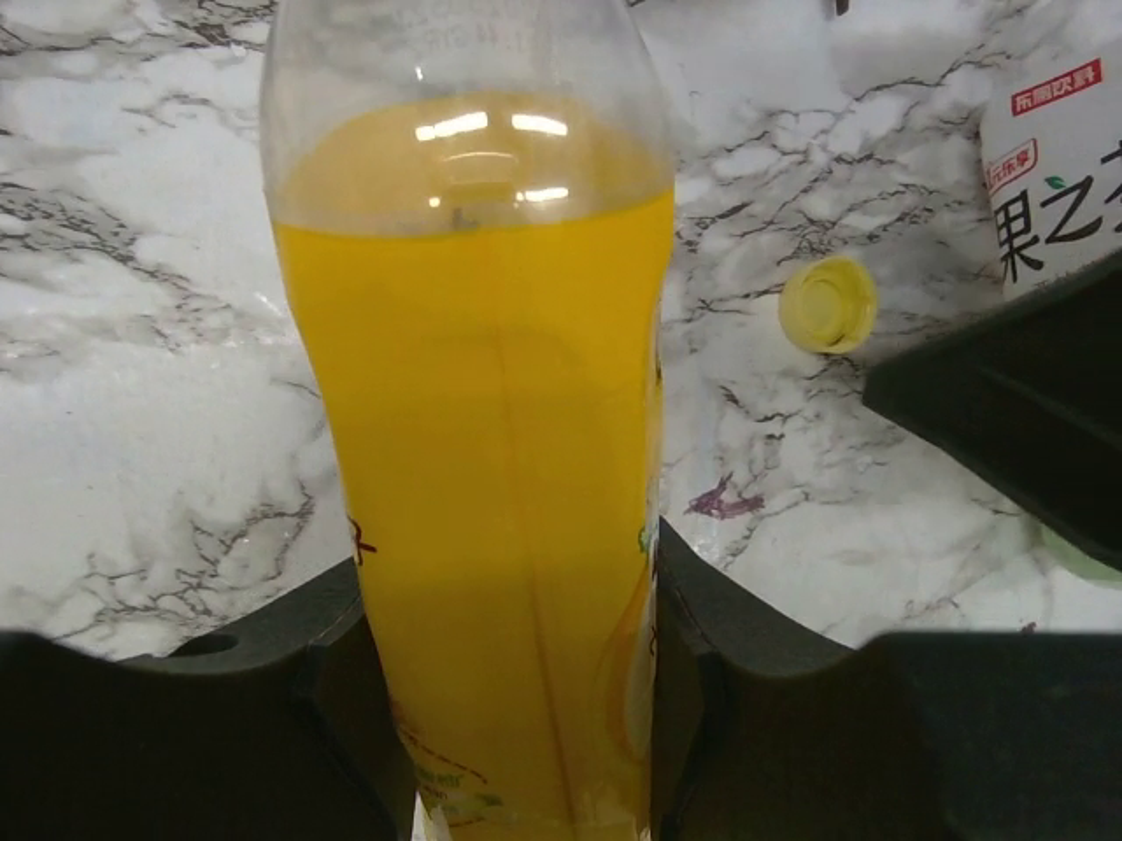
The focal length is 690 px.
Operator: Suppose the image were accidentally flipped horizontally. Would the yellow plastic bottle at (474, 240) then show up to the right or left of the yellow cap at (828, 305)? Return JSON.
Robot: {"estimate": "right"}
Operator: Which side edge of the image, left or right, would the yellow cap at (828, 305) reach first if pushed sideways along the shortest route out? Return JSON.
Robot: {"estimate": "right"}
